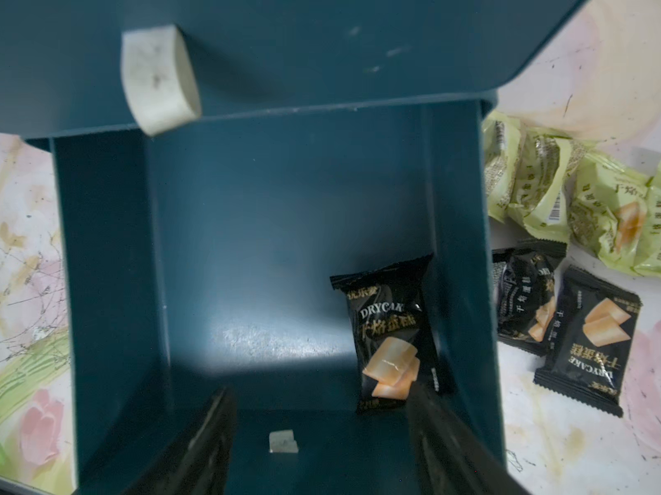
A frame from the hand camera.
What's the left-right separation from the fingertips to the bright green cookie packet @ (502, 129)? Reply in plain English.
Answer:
The sideways correction needed to align the end effector with the bright green cookie packet @ (502, 129) is 0.134 m to the right.
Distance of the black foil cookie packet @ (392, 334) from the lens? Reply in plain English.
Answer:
The camera sees the black foil cookie packet @ (392, 334) at a depth of 0.141 m.
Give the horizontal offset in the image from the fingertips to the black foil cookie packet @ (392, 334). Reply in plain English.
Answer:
Relative to the jaws, the side-to-side position of the black foil cookie packet @ (392, 334) is 0.037 m to the right.
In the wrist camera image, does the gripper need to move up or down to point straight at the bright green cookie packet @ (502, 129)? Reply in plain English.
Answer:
To be aimed dead at the bright green cookie packet @ (502, 129), I should move in my camera view up.
